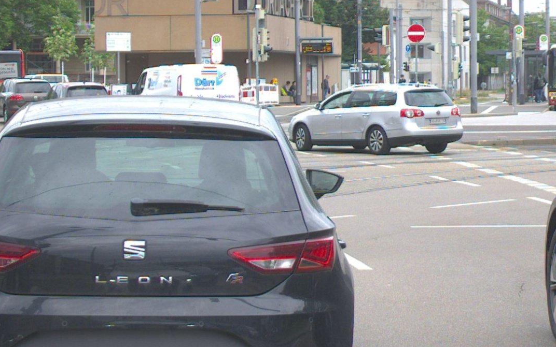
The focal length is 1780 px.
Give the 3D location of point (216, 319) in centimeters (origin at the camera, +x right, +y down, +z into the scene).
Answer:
(-22, 51, 635)

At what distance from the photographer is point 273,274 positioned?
6476 mm

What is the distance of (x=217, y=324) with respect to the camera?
6280 mm

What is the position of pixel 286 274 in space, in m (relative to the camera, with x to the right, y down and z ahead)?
(0.03, 0.36, 6.45)

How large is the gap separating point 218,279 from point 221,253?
0.42ft

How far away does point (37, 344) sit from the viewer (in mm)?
6162

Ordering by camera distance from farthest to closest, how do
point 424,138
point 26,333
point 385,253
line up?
point 424,138, point 385,253, point 26,333

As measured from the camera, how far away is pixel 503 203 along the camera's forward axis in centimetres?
2167

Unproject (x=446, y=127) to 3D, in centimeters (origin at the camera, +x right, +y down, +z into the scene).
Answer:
(350, -95, 3685)

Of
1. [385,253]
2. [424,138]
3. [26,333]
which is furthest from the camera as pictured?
[424,138]

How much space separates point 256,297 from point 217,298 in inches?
5.6

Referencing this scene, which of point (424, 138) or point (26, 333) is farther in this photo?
point (424, 138)

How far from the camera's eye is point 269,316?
636 cm

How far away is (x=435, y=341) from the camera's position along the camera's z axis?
35.2 feet

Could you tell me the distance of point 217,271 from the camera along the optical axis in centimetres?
633

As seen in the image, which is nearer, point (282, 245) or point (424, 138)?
point (282, 245)

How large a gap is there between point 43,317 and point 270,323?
803 millimetres

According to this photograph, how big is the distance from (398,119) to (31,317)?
102 feet

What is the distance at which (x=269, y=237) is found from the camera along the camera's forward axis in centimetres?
640

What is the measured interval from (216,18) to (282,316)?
6748 centimetres

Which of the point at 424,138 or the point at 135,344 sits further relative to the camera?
the point at 424,138

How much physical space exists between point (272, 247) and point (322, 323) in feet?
1.12

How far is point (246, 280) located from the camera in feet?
21.0
